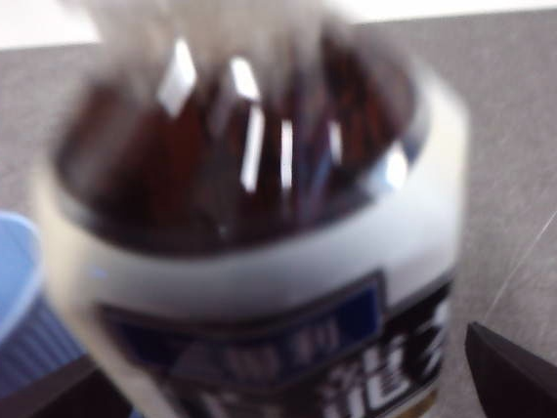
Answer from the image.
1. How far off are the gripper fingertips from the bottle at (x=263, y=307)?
Around 3.7 cm
